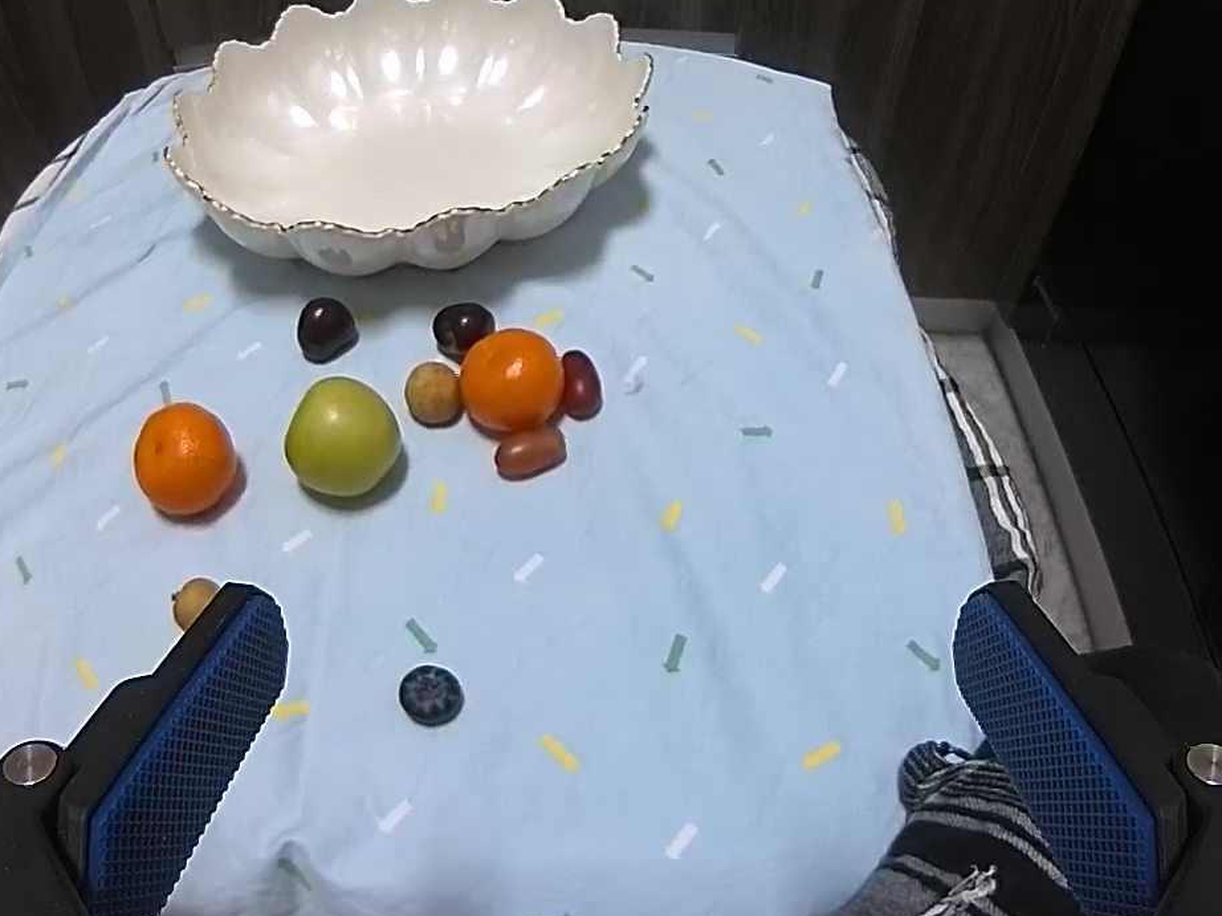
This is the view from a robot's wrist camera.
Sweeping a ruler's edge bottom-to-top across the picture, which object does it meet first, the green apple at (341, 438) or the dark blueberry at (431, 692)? the dark blueberry
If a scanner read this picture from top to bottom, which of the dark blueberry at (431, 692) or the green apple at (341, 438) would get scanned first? the green apple
